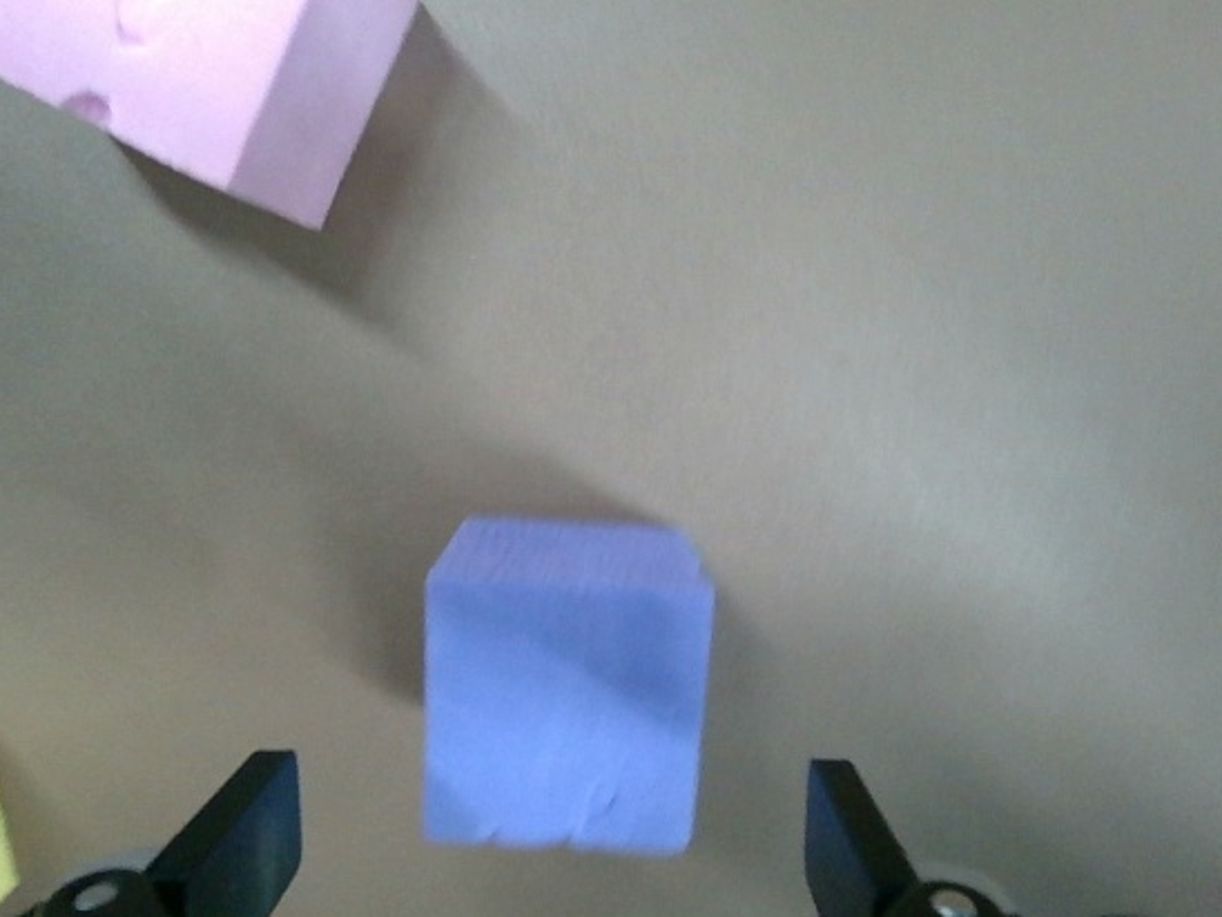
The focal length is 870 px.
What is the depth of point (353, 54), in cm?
18.6
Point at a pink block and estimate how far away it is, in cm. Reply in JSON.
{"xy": [233, 52], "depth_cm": 15.5}
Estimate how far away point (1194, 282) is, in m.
0.226
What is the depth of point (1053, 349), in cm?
22.9
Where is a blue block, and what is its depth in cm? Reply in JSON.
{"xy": [565, 628], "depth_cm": 17.0}
